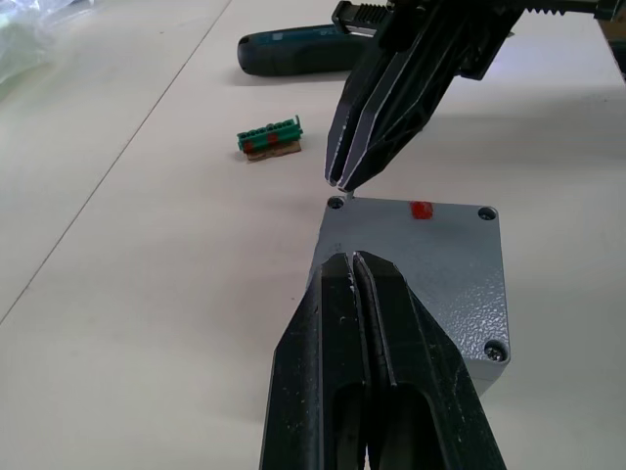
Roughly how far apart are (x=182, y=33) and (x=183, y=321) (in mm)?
356

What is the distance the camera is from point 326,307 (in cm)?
7.0

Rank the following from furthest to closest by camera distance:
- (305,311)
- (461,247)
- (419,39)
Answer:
(461,247) > (419,39) > (305,311)

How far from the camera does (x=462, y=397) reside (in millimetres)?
58

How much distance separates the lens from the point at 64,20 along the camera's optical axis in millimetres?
479

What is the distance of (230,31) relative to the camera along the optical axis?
421 millimetres

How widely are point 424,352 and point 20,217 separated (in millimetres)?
329

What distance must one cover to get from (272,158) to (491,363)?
211 mm

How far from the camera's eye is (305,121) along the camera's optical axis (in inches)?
12.28

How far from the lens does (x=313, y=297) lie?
75 millimetres

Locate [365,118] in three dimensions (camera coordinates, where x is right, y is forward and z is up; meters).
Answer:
(0.018, 0.137, 0.041)

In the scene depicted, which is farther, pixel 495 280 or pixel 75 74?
pixel 75 74

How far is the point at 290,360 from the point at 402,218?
0.390ft

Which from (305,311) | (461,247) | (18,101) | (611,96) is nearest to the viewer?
(305,311)

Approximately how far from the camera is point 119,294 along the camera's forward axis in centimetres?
23.5

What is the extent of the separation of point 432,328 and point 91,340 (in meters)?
0.217

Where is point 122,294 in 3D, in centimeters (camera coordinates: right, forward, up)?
(-11.7, 23.5, -3.7)

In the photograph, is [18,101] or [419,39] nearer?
[419,39]

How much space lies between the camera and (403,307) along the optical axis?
0.069 m

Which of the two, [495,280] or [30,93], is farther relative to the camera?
[30,93]

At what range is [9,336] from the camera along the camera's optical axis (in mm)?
228

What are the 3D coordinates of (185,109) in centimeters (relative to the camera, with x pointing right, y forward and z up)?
(-11.5, 34.2, 11.2)

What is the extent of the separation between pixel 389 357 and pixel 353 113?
0.106 meters
